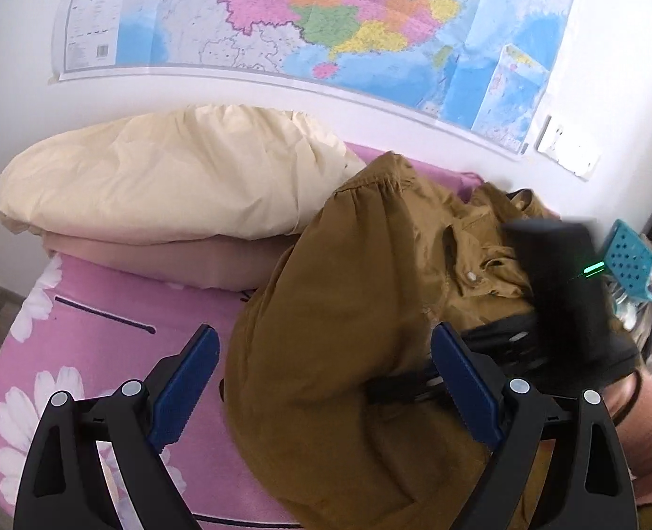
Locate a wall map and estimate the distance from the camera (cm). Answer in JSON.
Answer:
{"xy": [325, 28], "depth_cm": 32.1}

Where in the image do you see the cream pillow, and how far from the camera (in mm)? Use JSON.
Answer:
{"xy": [169, 184], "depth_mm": 220}

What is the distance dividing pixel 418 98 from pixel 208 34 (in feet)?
1.144

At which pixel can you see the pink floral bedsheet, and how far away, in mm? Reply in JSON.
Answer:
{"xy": [88, 359], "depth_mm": 173}

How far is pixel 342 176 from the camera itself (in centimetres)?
30.9

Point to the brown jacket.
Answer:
(362, 322)

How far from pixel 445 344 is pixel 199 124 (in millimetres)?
310

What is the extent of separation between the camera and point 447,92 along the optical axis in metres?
0.395

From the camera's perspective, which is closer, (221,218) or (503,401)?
(503,401)

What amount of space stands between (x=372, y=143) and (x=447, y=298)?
295mm

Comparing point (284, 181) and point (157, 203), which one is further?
point (284, 181)

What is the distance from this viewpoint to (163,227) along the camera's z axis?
20.7cm

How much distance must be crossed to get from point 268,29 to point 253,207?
0.995 ft

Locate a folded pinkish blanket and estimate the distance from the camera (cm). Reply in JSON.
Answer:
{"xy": [173, 260], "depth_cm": 23.5}

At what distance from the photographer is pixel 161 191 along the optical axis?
21.5 cm

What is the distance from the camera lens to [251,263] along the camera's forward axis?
0.850 ft

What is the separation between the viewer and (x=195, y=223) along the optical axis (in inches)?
8.58

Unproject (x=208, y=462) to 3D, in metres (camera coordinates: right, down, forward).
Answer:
(-0.080, 0.137, 0.156)

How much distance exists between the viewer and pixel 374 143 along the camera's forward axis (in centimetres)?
45.9

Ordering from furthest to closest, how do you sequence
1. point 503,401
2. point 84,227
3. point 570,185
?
1. point 570,185
2. point 84,227
3. point 503,401

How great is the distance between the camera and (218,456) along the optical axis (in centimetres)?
16.1

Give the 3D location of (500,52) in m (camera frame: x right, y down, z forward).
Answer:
(0.302, -0.358, 0.332)
